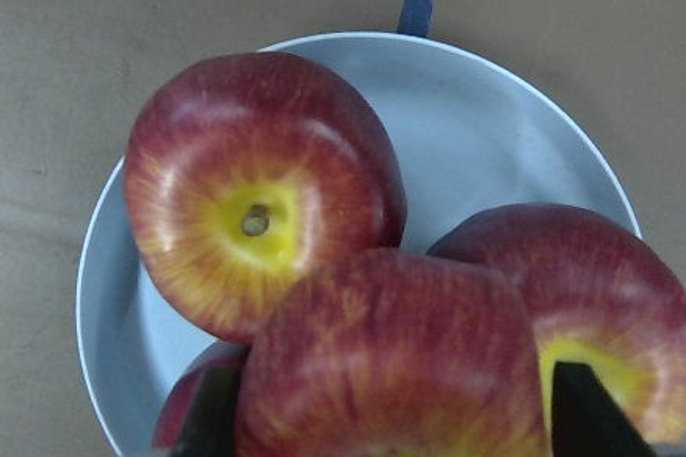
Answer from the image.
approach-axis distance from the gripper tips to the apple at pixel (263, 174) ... 2.1 centimeters
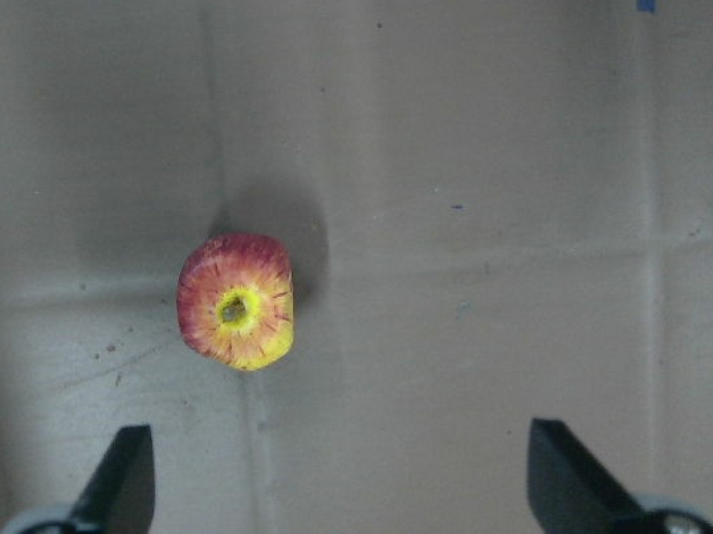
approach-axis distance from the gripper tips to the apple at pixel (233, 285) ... 13.7 centimeters
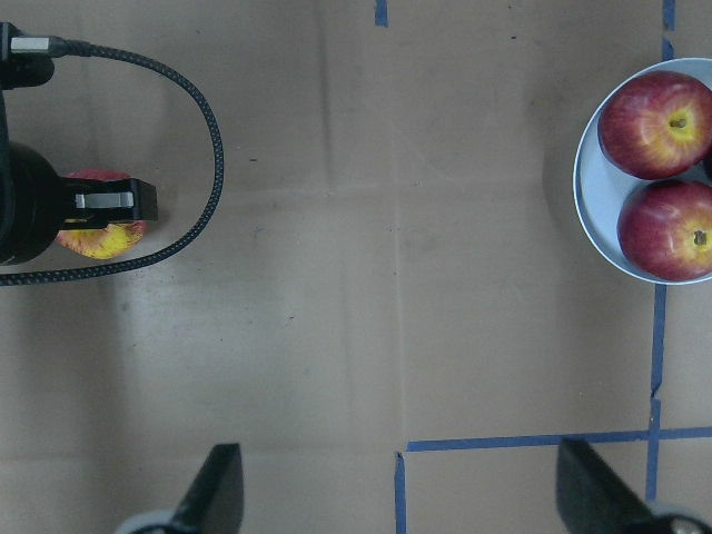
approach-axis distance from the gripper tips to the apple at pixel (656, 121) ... 22.3 centimeters
